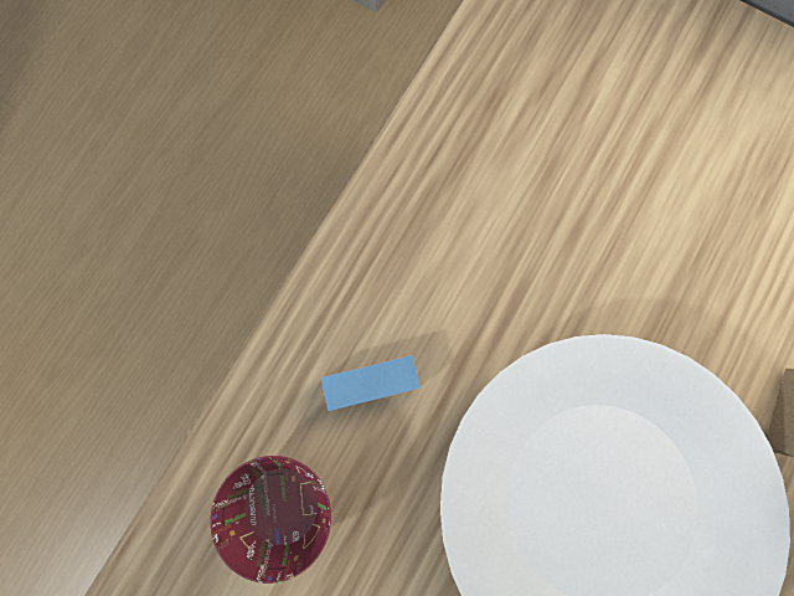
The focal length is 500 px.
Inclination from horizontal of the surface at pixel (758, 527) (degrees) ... 24
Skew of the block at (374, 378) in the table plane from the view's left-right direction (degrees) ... 14
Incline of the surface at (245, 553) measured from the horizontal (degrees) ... 67
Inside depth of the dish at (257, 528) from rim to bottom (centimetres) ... 3.0
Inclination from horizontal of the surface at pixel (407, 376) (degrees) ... 0
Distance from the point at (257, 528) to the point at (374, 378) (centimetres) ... 13.2
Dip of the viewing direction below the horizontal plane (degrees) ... 81
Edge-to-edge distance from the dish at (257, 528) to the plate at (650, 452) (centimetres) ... 7.2
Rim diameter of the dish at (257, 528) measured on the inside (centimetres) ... 7.5
